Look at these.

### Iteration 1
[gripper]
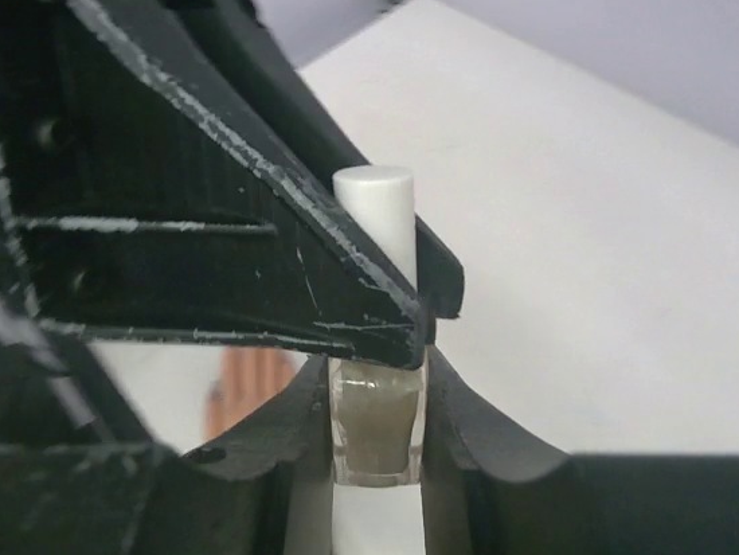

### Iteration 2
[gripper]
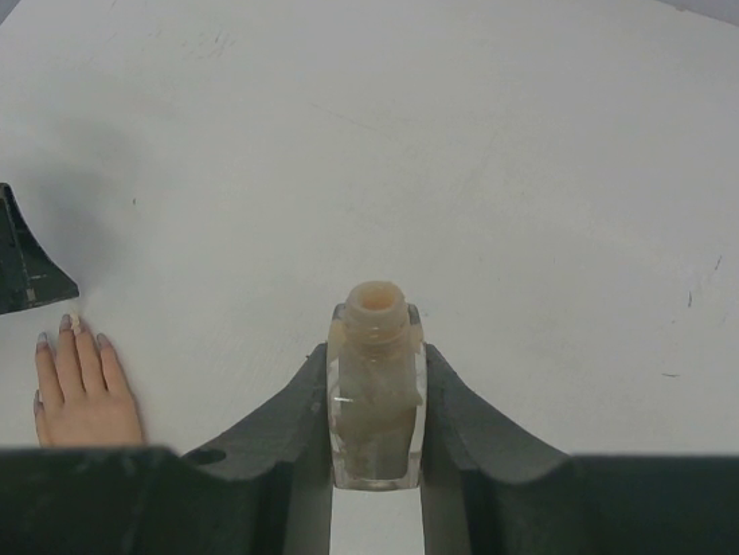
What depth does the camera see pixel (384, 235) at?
Close to 48.9 centimetres.

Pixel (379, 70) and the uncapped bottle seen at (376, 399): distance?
Best guess: 49.9 centimetres.

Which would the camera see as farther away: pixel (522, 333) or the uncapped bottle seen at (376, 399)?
The more distant is pixel (522, 333).

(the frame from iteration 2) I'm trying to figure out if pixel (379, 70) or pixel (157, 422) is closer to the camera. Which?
Pixel (157, 422) is the nearer one.

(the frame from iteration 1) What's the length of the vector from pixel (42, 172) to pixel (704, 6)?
67.3 centimetres

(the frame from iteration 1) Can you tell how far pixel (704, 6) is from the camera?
It's about 55.2 centimetres away.

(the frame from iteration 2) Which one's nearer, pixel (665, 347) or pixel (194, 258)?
Pixel (665, 347) is closer to the camera.

